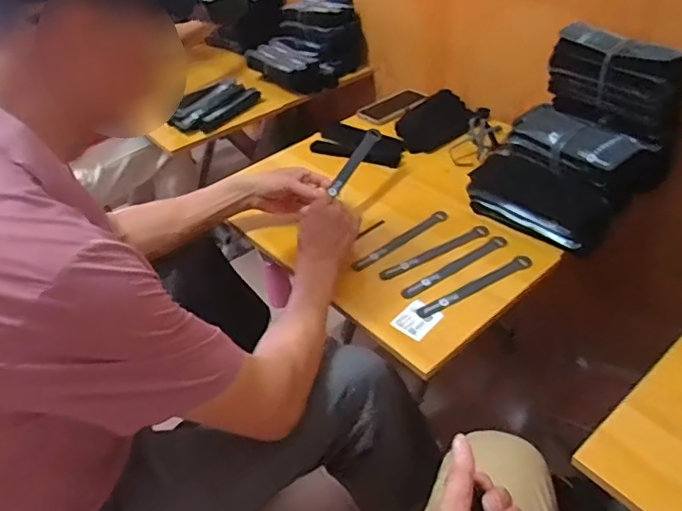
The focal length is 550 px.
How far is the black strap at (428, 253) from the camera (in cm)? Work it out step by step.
Edges: (379, 277), (487, 228)
Real size ≈ 18.3 cm
Size in the image = √((487 - 379)² + (277 - 228)²) = 119 px
Distance = focal length · real size / size in the image = 550 · 18.3 / 119 = 84.6 cm
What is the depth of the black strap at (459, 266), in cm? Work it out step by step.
Edges: (402, 296), (503, 238)
Real size ≈ 17.6 cm
Size in the image = √((503 - 402)² + (296 - 238)²) = 116 px
Distance = focal length · real size / size in the image = 550 · 17.6 / 116 = 83.4 cm
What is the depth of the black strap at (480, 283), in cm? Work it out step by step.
Edges: (417, 315), (529, 258)
Real size ≈ 18.2 cm
Size in the image = √((529 - 417)² + (315 - 258)²) = 126 px
Distance = focal length · real size / size in the image = 550 · 18.2 / 126 = 79.4 cm
